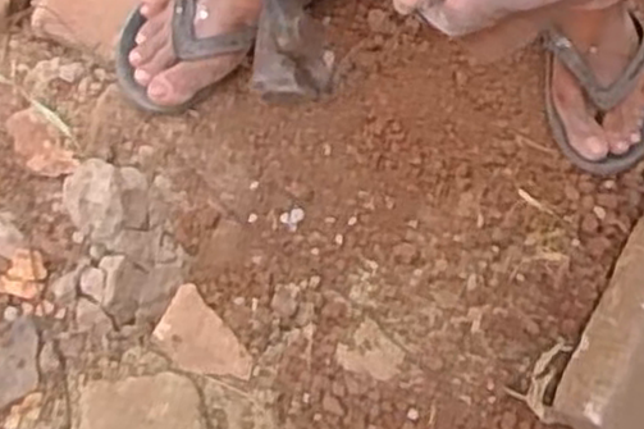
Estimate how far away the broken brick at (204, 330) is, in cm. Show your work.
Edges: (176, 291), (248, 379)
Actual span ≈ 9.0 cm
Apparent span = √((248 - 176)² + (379 - 291)²) = 114 px
Focal length ≈ 940 px
Depth = focal length · actual span / apparent span = 940 · 9.0 / 114 = 74.2 cm
